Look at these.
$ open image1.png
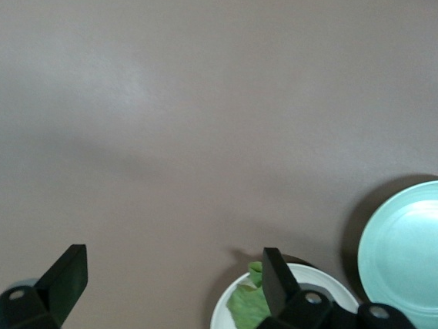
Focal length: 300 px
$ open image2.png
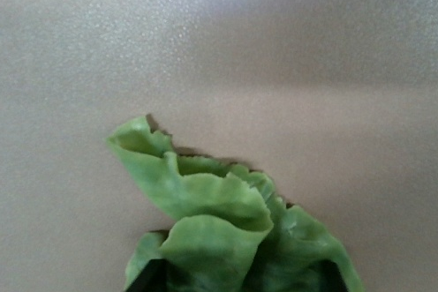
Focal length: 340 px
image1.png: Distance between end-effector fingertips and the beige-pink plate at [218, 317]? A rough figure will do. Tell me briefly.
0.28 m.

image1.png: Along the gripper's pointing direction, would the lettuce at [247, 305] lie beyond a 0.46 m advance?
no

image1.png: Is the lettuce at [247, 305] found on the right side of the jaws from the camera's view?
yes

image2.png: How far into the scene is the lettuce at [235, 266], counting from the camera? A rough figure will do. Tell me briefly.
Approximately 0.13 m.

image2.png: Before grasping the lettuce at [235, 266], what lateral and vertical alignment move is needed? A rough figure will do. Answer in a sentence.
Translate 0.00 m left and 0.02 m up.

